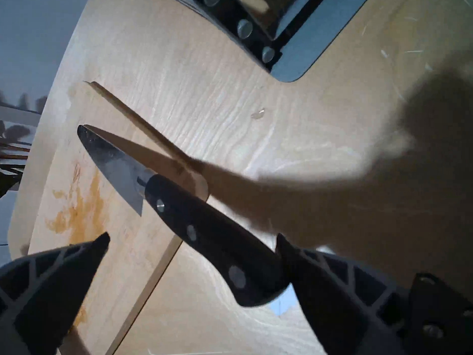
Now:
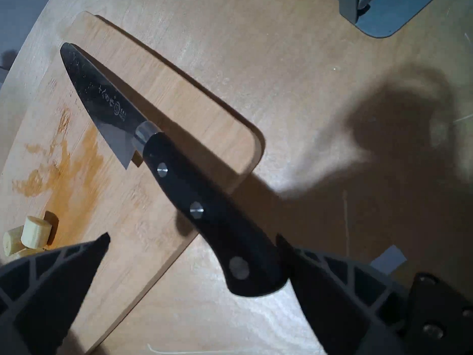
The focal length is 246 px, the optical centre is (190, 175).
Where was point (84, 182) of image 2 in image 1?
[92, 220]
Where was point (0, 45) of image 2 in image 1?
[32, 93]
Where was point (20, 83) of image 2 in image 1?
[46, 137]
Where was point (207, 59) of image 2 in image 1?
[169, 115]
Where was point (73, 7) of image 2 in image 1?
[77, 73]
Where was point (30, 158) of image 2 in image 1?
[56, 202]
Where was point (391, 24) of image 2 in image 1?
[302, 64]
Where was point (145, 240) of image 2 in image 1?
[134, 263]
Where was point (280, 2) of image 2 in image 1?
[216, 60]
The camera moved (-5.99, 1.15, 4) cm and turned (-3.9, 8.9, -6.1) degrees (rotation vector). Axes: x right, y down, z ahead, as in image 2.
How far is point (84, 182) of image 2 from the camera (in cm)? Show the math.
In image 1: (92, 220)
Lens distortion: small
Without the rotation = (92, 220) rotated by (3.9, -8.9, 6.1) degrees = (42, 192)
Disparity in x = 42 - 84 = -42 px
Pixels from centre = 42 - 190 = -148 px
Depth = (focal length * move right - pixels from centre * move ahead) / disparity = (246 * (-5.99) - (-148) * 4) / (-42) = (-1473.54 - (-592)) / (-42) = -881.54 / (-42) = 21.0 cm
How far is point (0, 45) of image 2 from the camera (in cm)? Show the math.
In image 1: (32, 93)
Lens distortion: too large to triangulate
Estimated depth ≈ 116.1 cm
